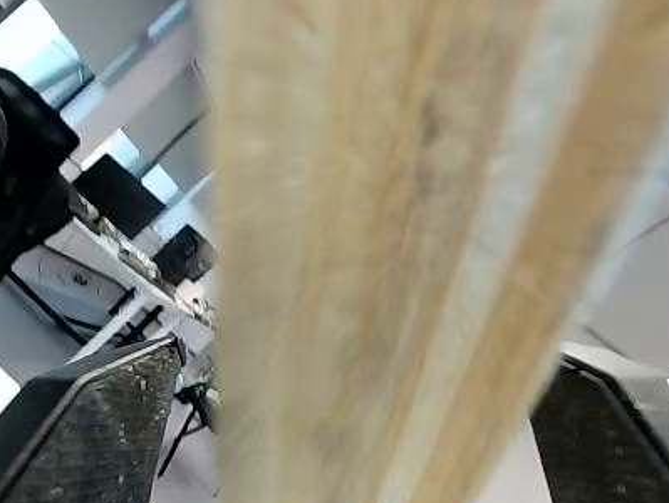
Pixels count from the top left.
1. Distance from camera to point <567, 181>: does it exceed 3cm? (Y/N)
Y
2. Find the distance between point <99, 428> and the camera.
7.0cm
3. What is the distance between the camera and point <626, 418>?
6.1cm
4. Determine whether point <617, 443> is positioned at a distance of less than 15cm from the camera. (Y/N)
Y
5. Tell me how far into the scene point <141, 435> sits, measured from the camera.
8.4cm
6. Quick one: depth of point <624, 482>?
6.0cm
